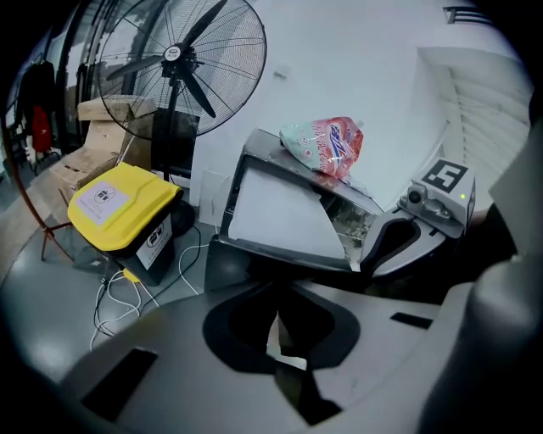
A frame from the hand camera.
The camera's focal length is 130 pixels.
(1) For the spot at (378,260) and the spot at (362,109), whose distance to the camera is larger?
Options: the spot at (378,260) | the spot at (362,109)
Solution: the spot at (362,109)
(2) depth check: the spot at (221,214) vs the spot at (198,264), which is farther
Options: the spot at (198,264) | the spot at (221,214)
Solution: the spot at (221,214)
(3) Based on this photo, what's the distance between the spot at (221,214) and the spot at (378,260)?
Options: 1.008 m | 2.173 m
Solution: 1.008 m
(4) Need depth of the spot at (184,164) from the camera.
Options: 1.168 m | 0.776 m
Solution: 1.168 m
(5) What's the camera's distance to the spot at (215,225)?
Options: 0.482 m | 1.056 m | 0.220 m
Solution: 1.056 m
(6) how far is the spot at (192,203) from the spot at (198,264) in real life
Options: 0.972 m | 2.730 m | 0.580 m | 1.629 m
Solution: 0.580 m
(7) What is the distance between the camera and the spot at (192,203)?
Options: 1.063 m | 0.609 m
Solution: 1.063 m
